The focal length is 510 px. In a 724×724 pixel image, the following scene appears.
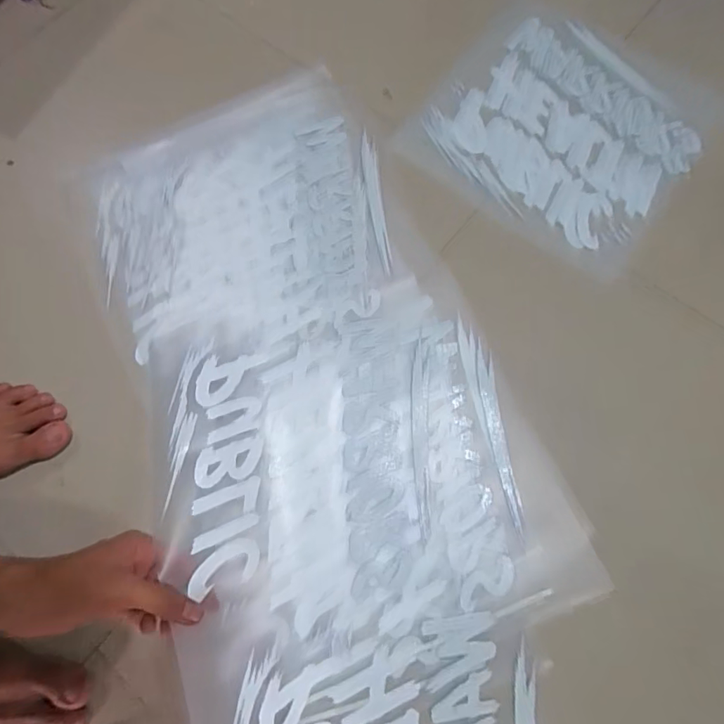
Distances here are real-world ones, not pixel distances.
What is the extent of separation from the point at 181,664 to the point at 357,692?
0.15 meters

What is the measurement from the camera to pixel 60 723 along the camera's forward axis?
40.3 cm

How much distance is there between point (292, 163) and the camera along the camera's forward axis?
0.58 meters

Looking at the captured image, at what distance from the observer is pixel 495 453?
497mm

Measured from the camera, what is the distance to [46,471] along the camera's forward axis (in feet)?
1.57

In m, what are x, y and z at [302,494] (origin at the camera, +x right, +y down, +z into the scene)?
(-0.056, 0.122, 0.476)

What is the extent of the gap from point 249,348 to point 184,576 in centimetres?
21.7

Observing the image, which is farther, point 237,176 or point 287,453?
point 237,176

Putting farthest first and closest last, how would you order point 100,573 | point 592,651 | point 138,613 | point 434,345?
1. point 592,651
2. point 434,345
3. point 138,613
4. point 100,573

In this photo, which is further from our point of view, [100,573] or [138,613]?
[138,613]

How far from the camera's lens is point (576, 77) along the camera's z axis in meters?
0.63

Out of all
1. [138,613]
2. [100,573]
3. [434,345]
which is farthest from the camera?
[434,345]

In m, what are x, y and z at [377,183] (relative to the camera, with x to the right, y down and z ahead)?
(0.015, -0.202, 0.582)

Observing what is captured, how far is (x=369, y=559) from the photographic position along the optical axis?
0.46 meters

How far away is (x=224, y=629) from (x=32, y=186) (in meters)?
0.53

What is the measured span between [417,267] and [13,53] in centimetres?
57.1

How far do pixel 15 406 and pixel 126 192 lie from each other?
10.18 inches

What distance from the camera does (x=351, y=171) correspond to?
0.58 meters

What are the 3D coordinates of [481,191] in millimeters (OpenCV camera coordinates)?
(131, -190, 583)

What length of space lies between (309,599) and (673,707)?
0.41 meters

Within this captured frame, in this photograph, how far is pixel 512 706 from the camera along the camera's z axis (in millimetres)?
431

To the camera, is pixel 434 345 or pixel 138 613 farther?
pixel 434 345

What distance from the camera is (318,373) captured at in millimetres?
510
